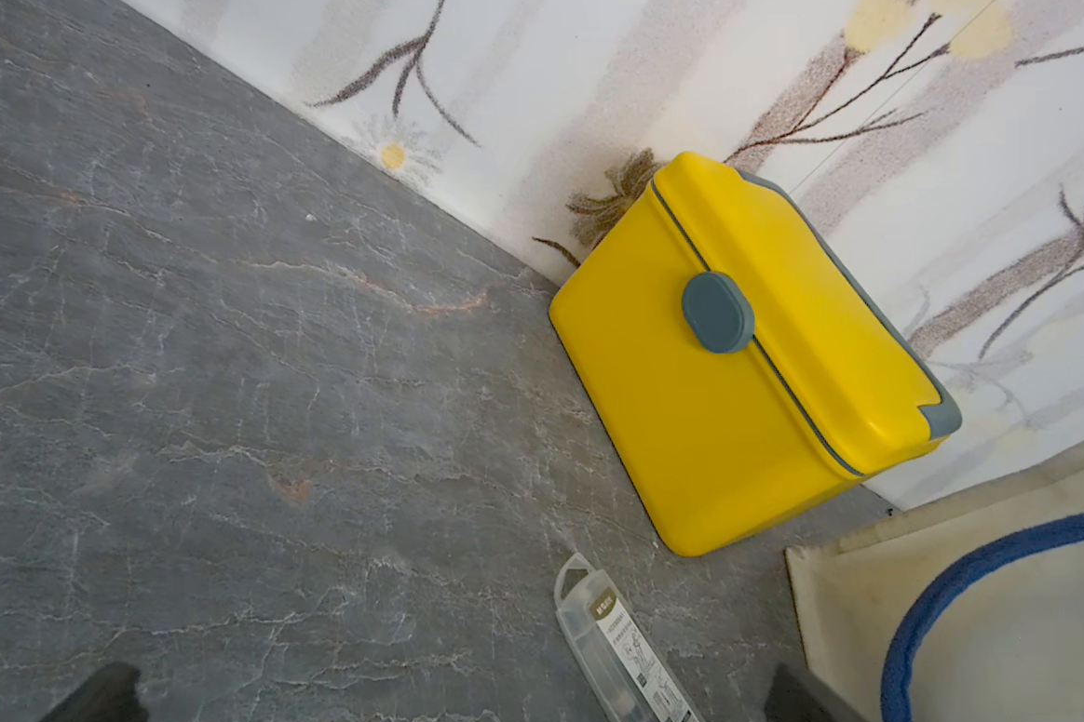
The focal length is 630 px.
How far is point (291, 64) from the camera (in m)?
0.47
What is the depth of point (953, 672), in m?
0.33
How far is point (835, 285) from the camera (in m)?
0.40
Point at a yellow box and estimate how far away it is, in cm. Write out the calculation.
Pixel: (765, 395)
Endpoints: (613, 230), (829, 496)
Span in the image = sqrt((829 - 613)^2 + (496 - 230)^2) = 343 px
True span ≈ 19.8 cm
Depth = focal length * true span / span in the image = 630 * 19.8 / 343 = 36.4 cm
